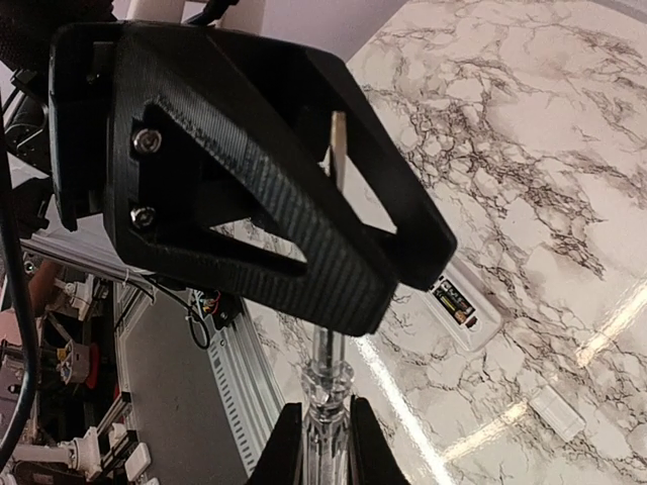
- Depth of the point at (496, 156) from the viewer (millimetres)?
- about 351 mm
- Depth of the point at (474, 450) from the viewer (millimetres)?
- about 266 mm
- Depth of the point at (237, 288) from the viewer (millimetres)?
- about 80 mm
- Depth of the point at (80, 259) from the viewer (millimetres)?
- about 699 mm
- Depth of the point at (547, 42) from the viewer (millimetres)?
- about 335 mm
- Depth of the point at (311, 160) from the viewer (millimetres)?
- about 67 mm
